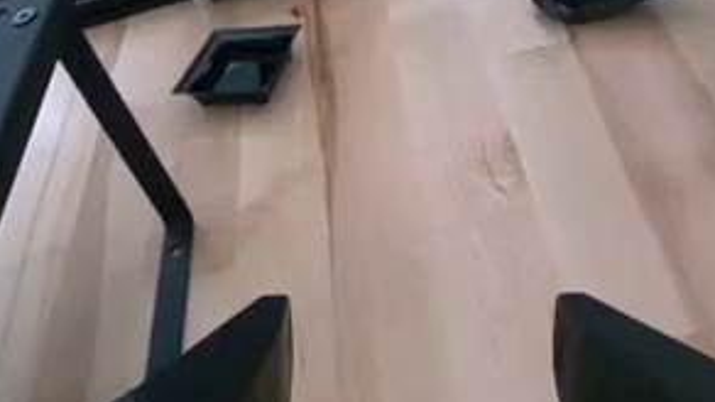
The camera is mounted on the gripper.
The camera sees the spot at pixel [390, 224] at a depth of 36.1 centimetres.
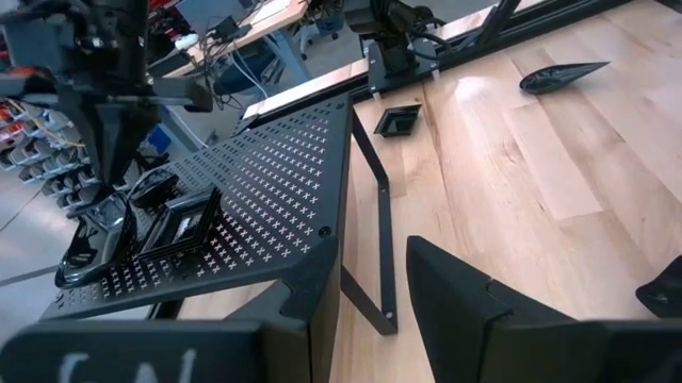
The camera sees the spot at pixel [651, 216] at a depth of 29.1 centimetres.
